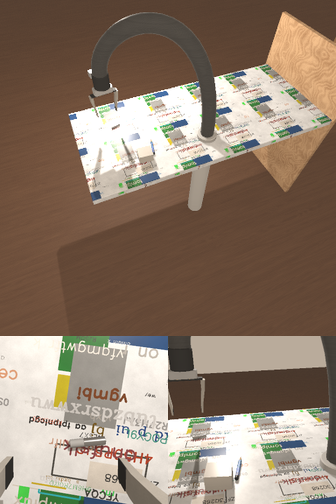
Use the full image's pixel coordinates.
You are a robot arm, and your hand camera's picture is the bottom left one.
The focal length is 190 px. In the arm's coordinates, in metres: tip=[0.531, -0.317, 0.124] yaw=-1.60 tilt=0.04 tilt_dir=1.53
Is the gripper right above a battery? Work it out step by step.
Battery: pixel (88, 442)
Where the gripper would land: (68, 436)
Offset right in the picture ≈ 0.024 m
Offset up in the picture ≈ -0.004 m
Picture right, in the arm's axes = (cos(yaw), sin(yaw)) = (cos(-1.60), sin(-1.60)) = (-0.029, -1.000)
Picture up, in the arm's axes = (-sin(yaw), cos(yaw)) = (1.000, -0.029)
Move = offset right * picture right + offset up * picture up = 0.024 * (-0.029, -1.000) + (-0.004) * (1.000, -0.029) = (-0.005, -0.024) m
New position = tip + move = (0.531, -0.317) + (-0.005, -0.024) = (0.526, -0.341) m
Length of the move = sqrt((-0.005)^2 + (-0.024)^2) = 0.025 m
Lined up (within 0.02 m)? 0.025 >= 0.02, so no
